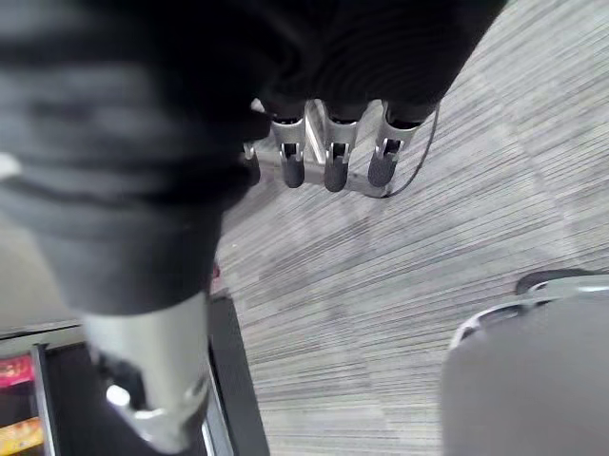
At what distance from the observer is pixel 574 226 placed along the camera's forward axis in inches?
18.68

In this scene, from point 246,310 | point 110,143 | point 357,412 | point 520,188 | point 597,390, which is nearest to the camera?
point 110,143

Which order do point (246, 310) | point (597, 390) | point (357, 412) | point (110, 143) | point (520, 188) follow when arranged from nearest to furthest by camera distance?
point (110, 143), point (597, 390), point (520, 188), point (357, 412), point (246, 310)

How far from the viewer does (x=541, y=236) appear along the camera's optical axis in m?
0.500

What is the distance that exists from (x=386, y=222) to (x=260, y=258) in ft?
1.353

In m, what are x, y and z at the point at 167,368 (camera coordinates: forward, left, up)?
(0.073, 0.033, -0.033)

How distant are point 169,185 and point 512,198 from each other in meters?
0.631

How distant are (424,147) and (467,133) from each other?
0.079m

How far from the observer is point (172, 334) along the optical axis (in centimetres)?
7.0

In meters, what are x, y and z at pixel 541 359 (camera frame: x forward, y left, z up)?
(0.178, -0.153, -0.076)

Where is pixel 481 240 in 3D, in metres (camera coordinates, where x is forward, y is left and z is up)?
(0.552, -0.355, -0.004)

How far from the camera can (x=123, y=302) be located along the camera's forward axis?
2.43 inches

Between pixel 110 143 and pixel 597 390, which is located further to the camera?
pixel 597 390

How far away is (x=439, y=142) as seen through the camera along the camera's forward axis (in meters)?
0.591

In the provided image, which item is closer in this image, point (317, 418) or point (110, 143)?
point (110, 143)

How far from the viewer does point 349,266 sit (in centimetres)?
70.7

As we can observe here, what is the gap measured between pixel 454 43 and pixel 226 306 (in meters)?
1.024

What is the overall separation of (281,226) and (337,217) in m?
0.187

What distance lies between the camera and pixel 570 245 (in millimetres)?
478

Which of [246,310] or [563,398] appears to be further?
[246,310]

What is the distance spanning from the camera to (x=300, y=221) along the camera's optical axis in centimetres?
79.5

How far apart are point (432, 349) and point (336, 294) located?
9.54 inches

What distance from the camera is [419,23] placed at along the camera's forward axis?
6.2 cm
